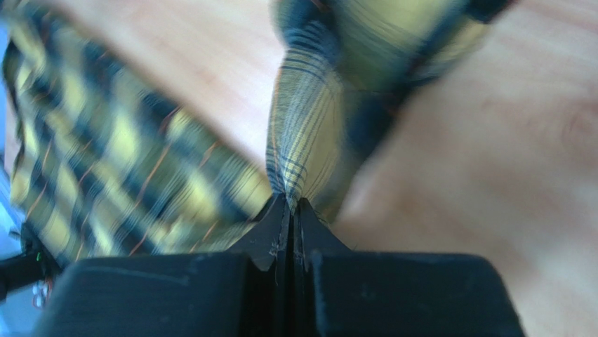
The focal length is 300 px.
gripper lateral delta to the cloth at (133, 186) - Left: 0.188 m
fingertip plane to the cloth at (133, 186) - 0.124 m
